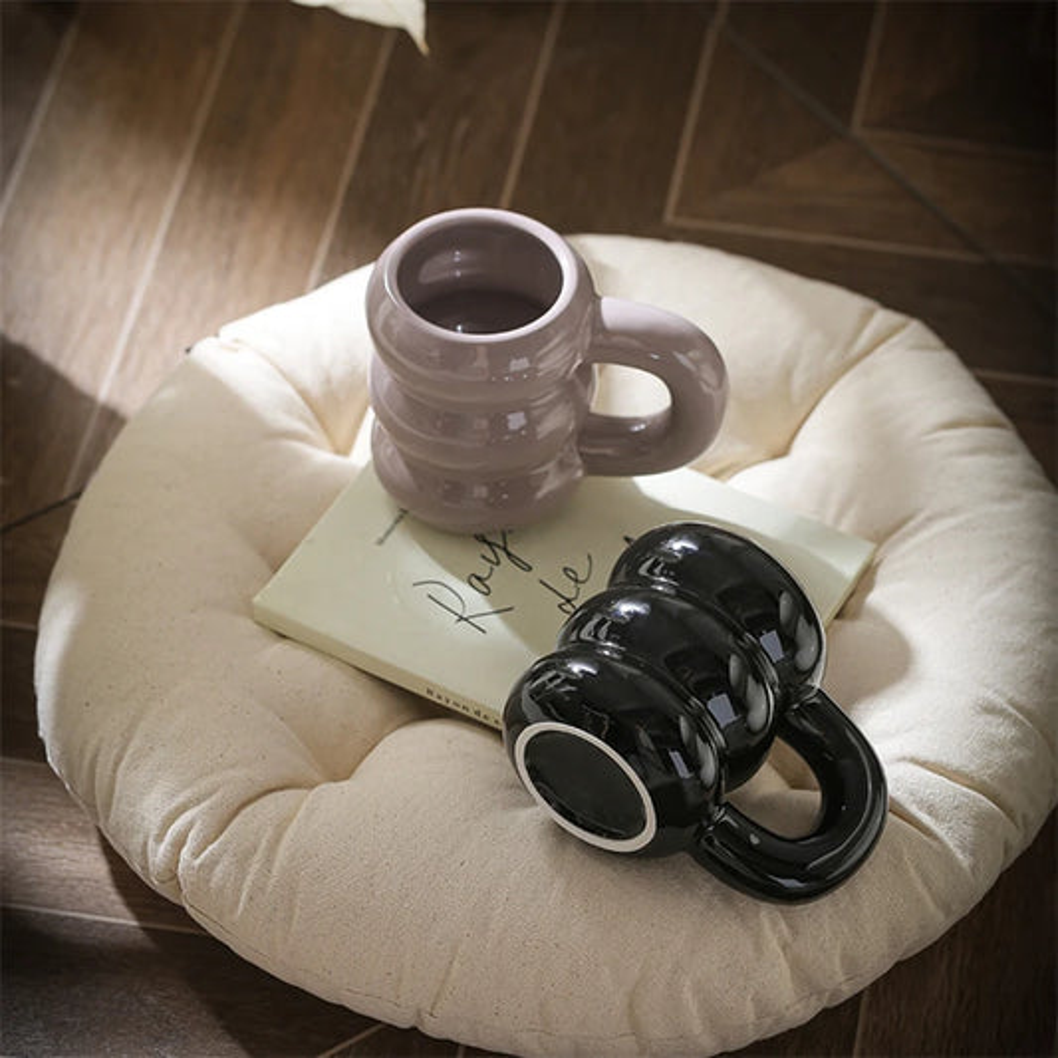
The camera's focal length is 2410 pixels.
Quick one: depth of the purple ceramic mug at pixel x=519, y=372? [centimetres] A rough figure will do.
83 centimeters
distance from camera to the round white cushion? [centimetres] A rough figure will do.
85 centimeters
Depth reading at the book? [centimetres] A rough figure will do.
90 centimeters
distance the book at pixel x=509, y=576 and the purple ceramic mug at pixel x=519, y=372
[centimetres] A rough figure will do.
10 centimeters
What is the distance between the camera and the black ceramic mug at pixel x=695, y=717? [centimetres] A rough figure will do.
79 centimeters
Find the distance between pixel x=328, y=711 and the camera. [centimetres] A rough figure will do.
89 centimeters
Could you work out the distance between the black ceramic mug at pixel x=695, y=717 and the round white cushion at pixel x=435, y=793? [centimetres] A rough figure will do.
11 centimeters
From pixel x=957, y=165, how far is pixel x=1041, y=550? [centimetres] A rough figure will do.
36 centimeters
